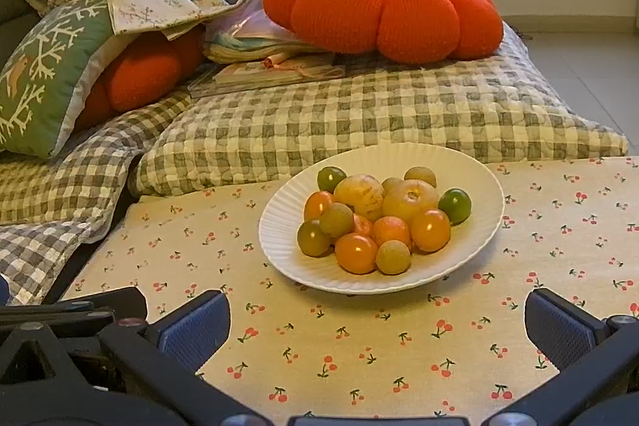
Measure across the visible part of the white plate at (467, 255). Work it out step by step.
True size ≈ 21.1 cm
Edge pixels: (259, 243), (503, 194)
Size in pixels = √((503 − 259)² + (243 − 194)²) = 249 px
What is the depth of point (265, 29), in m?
0.724
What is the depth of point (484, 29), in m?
0.607
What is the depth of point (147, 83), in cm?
66.8
